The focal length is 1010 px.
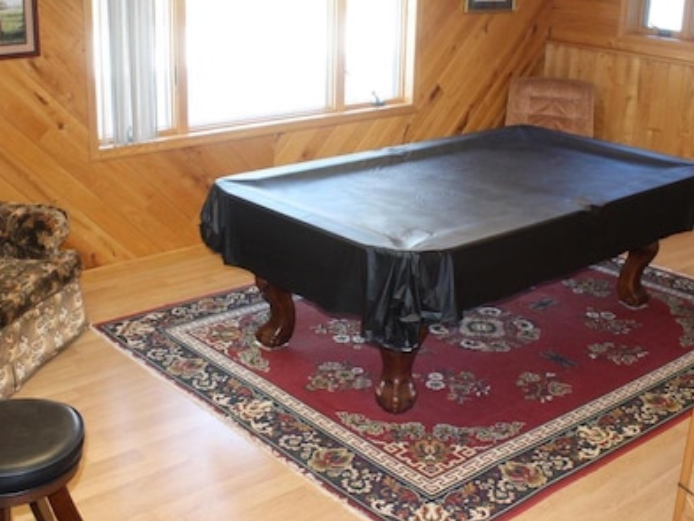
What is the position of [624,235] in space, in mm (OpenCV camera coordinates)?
(1365, -123, 4988)

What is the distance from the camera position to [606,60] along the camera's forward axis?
7828mm

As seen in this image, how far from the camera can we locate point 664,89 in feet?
24.6

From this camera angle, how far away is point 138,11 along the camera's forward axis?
5.82 meters

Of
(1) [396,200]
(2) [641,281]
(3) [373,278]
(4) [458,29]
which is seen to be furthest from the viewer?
(4) [458,29]

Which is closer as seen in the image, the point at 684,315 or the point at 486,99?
the point at 684,315

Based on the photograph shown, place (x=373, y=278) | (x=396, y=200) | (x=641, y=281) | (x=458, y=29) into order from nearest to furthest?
(x=373, y=278), (x=396, y=200), (x=641, y=281), (x=458, y=29)

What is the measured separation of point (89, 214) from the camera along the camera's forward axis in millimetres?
5961

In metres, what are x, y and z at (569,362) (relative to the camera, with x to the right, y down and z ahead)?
(1.11, 0.51, 5.05)

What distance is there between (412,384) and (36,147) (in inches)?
103

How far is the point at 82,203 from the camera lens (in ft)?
19.4

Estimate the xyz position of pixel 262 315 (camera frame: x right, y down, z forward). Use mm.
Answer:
(-463, 298, 5502)

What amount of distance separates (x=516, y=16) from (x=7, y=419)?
239 inches

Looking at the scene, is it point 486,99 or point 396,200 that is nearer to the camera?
point 396,200

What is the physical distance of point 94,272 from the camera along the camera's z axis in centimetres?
604

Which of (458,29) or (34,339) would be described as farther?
(458,29)

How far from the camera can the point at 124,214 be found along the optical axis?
611cm

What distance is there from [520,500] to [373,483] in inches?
22.3

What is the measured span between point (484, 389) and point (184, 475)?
1.50 m

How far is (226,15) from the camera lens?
638 cm

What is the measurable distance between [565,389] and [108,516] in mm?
2200

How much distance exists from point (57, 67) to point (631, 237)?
3.25 meters

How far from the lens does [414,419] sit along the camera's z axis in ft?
14.6
